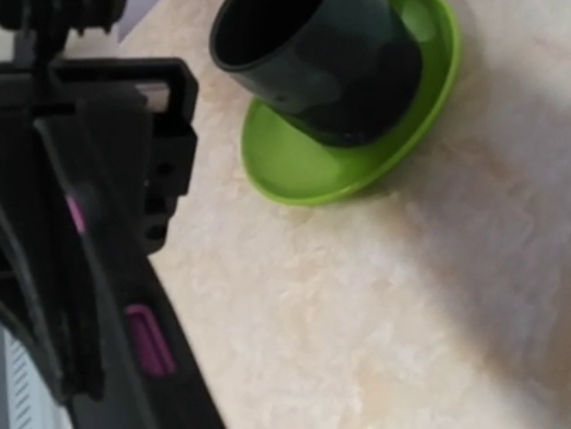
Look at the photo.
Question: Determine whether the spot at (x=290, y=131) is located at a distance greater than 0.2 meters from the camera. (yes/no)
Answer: Yes.

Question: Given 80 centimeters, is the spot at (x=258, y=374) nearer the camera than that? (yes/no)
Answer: Yes.

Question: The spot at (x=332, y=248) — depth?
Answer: 37.4 centimeters.

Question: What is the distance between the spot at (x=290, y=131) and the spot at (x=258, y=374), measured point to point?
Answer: 14.8 centimeters.

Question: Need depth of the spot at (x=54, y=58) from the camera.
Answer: 20.9 centimeters.

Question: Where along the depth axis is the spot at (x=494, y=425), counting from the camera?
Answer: 27.0 centimeters.

